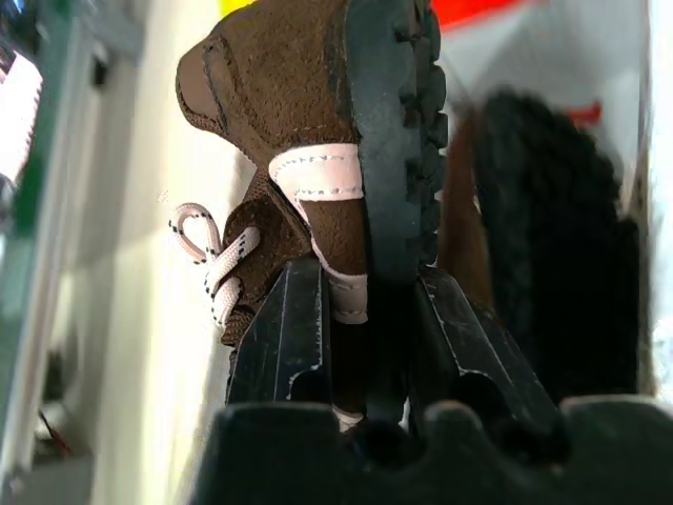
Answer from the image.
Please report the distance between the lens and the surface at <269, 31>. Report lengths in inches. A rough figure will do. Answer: 3
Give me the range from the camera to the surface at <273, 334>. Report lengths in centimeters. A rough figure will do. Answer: 7
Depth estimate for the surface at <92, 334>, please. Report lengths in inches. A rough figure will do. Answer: 15
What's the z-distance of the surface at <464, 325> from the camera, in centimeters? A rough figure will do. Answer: 7
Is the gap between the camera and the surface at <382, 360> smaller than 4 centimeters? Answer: no
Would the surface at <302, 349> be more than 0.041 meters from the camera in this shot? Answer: yes
